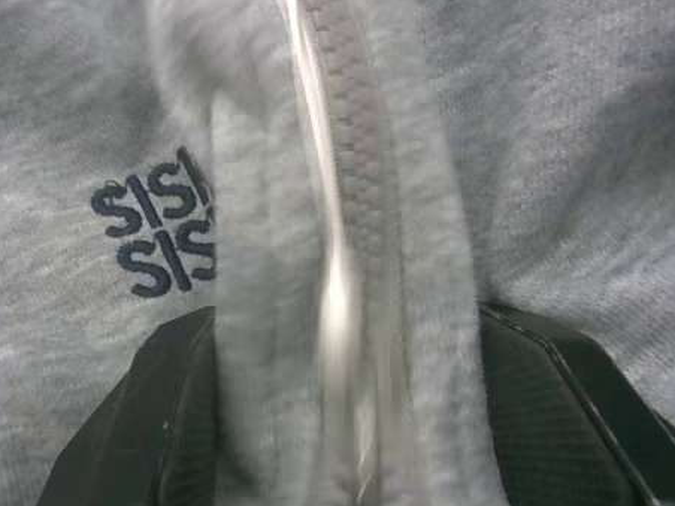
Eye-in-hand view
[INFO] the point at (593, 144) z-depth: 9.7 centimeters
[INFO] estimated depth of the zipper track near (348, 223): 8.6 centimeters
[INFO] range to the small dark printed logo near (151, 229): 10.1 centimeters
[INFO] 3D distance between the point at (241, 136) and the zipper track near (348, 223): 2.2 centimeters
[INFO] the point at (209, 388) range from camera: 8.3 centimeters
[INFO] 3D distance between the small dark printed logo near (151, 229) and the point at (5, 79): 3.8 centimeters
